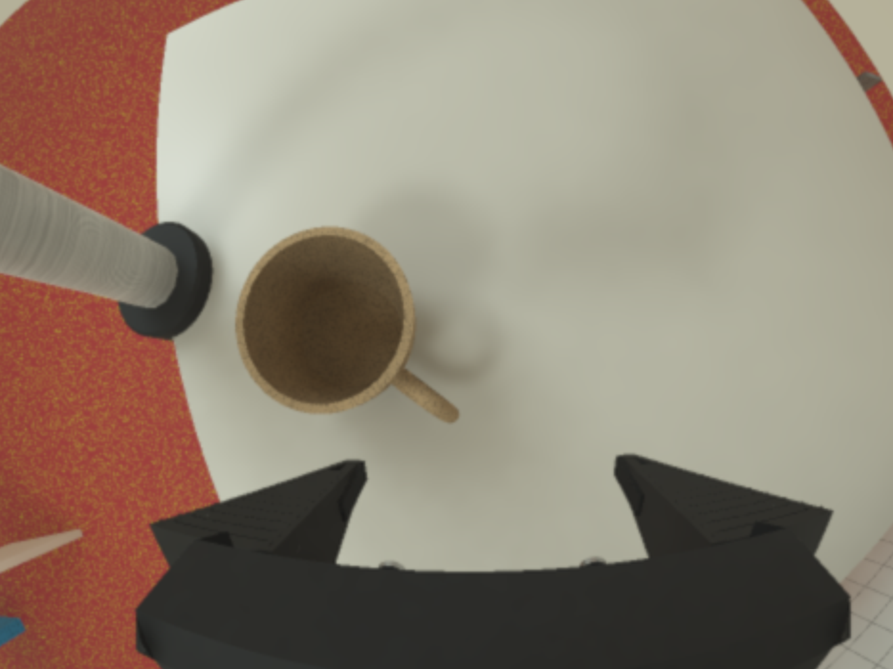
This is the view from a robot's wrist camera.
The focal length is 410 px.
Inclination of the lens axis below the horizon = 84°
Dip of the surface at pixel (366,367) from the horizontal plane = 1°
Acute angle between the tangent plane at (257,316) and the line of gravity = 1°
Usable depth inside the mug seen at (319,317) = 7.9 cm
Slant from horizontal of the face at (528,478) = 0°
